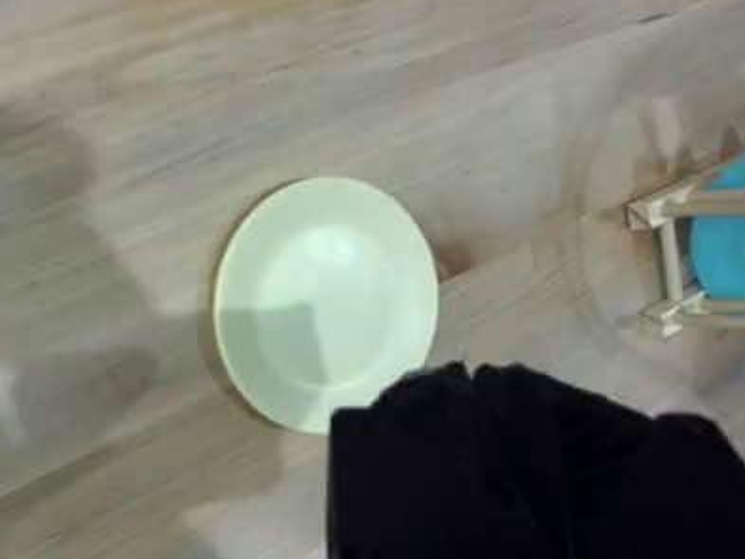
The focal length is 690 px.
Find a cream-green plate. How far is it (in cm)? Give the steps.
Location: (325, 296)
Opposite edges: (224, 363), (420, 232)
Apparent size = √((420 − 224)² + (363 − 232)²) = 236 px
Actual size ≈ 11.2 cm
Depth = focal length × actual size / apparent size = 690 × 11.2 / 236 = 32.7 cm
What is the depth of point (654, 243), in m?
0.425
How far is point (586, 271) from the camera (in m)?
0.398
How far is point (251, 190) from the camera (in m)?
0.294
